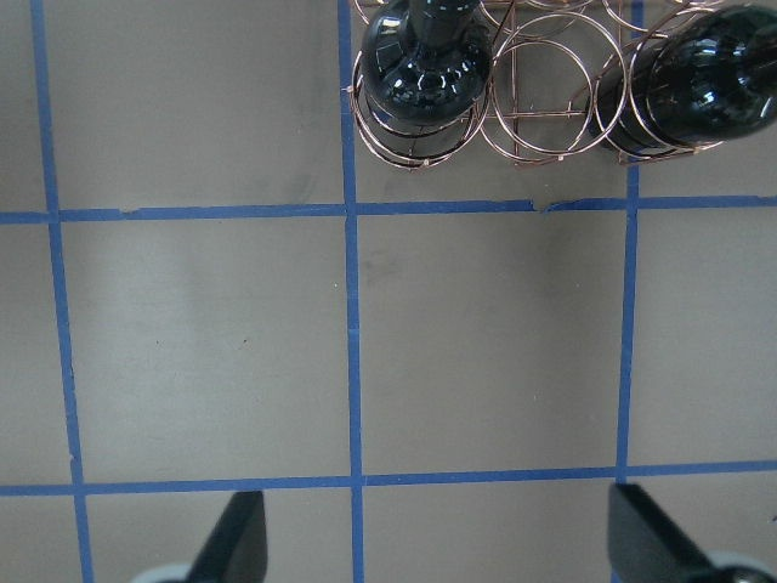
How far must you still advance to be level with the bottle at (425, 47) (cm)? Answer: ~11.8 cm
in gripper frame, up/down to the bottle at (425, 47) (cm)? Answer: 16.3 cm up
